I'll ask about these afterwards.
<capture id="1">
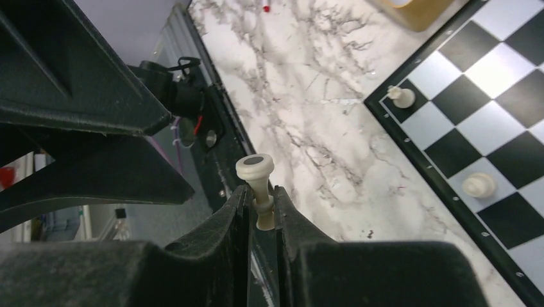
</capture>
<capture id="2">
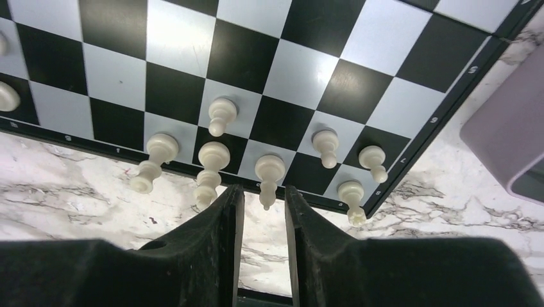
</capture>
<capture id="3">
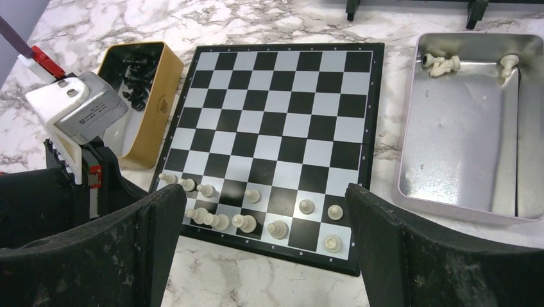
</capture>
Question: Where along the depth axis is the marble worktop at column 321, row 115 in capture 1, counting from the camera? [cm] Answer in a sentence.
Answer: The depth of the marble worktop at column 321, row 115 in capture 1 is 34.5 cm.

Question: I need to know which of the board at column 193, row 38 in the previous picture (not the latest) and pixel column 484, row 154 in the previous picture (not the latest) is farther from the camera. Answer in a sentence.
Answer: Checking the board at column 193, row 38 in the previous picture (not the latest) against pixel column 484, row 154 in the previous picture (not the latest), the farther from the camera turns out to be pixel column 484, row 154 in the previous picture (not the latest).

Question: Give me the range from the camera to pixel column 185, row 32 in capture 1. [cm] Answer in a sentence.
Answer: The depth of pixel column 185, row 32 in capture 1 is 60.5 cm.

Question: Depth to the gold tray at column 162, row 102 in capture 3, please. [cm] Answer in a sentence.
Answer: The scene depth at the gold tray at column 162, row 102 in capture 3 is 41.2 cm.

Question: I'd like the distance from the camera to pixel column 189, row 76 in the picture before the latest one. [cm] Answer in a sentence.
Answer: Pixel column 189, row 76 in the picture before the latest one sits 14.9 cm from the camera.

